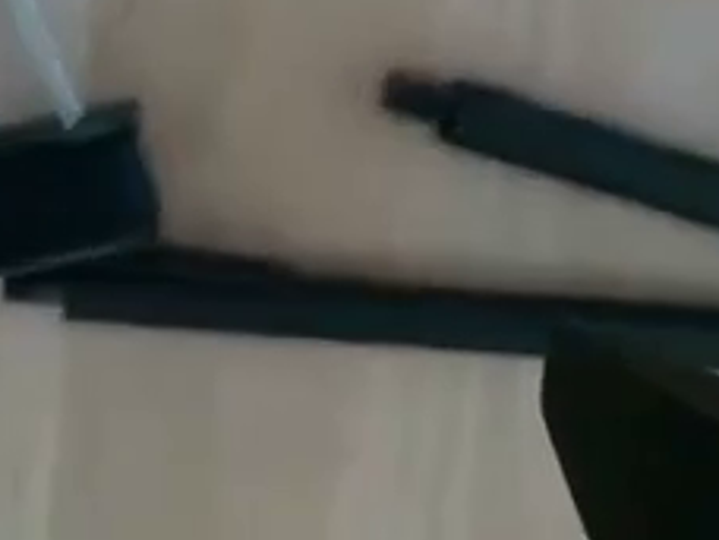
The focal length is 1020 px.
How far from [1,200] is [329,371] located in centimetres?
5.9

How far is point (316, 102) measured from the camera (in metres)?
0.15

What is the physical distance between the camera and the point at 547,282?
167 millimetres

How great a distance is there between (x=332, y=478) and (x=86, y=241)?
5.9 cm

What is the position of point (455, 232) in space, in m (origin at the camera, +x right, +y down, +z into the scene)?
(0.013, -0.006, 0.161)

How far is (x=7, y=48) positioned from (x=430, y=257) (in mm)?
71

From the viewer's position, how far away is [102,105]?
0.462ft

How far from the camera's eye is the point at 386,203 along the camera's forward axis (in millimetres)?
158

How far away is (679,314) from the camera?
0.17 meters

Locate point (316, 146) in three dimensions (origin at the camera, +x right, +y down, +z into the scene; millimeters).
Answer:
(-7, -18, 152)

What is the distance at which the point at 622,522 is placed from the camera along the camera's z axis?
0.336 ft

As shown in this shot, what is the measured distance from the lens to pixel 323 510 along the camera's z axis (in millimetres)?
174

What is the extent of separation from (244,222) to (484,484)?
0.06 meters

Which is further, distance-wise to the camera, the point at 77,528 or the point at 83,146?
the point at 77,528

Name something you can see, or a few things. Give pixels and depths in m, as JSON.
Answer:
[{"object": "small black binder clip", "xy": [33, 194], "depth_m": 0.138}]

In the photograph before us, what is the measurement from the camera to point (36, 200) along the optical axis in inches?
5.44

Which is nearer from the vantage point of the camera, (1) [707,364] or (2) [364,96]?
(2) [364,96]
